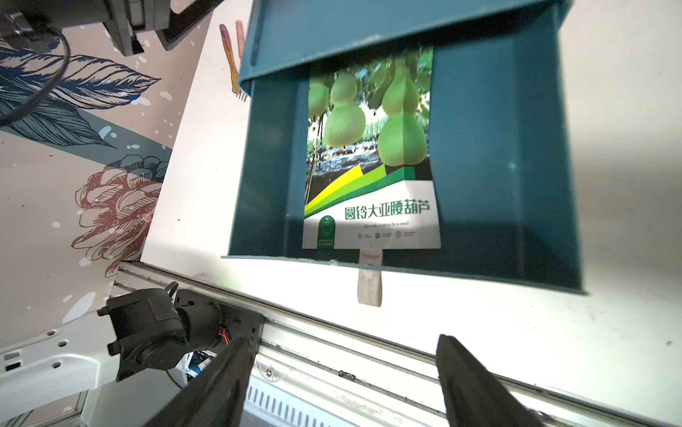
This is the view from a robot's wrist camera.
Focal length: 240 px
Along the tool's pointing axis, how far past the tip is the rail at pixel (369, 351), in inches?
About 6 inches.
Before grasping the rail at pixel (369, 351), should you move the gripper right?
Yes.
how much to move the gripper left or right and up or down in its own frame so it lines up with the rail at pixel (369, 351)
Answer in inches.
Right 1 inch; down 8 inches.
